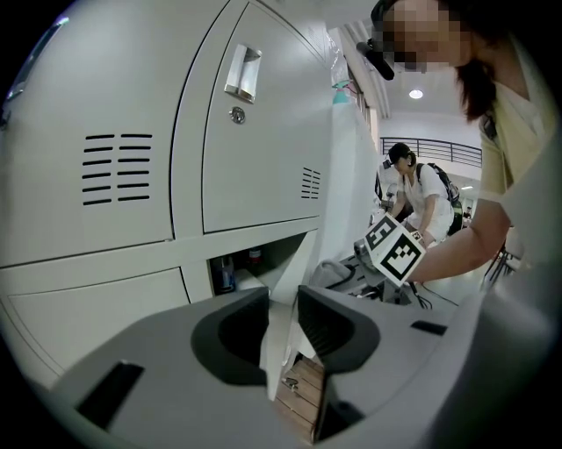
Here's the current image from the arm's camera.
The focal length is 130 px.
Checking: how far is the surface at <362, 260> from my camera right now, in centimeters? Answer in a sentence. Along the camera's viewing axis, the surface at <362, 260> is 20.3 centimeters out.
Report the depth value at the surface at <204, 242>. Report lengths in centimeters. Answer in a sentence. The camera is separated from the surface at <204, 242> by 13.6 centimeters.
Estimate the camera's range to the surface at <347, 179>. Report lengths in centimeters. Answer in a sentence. The estimated depth of the surface at <347, 179> from the camera is 32.3 centimeters.
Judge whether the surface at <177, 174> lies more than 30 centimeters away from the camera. Nope
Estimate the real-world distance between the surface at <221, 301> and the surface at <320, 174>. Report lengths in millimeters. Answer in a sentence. In the real scene, the surface at <221, 301> and the surface at <320, 174> are separated by 305 millimeters, point to point.
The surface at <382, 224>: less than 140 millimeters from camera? Nope
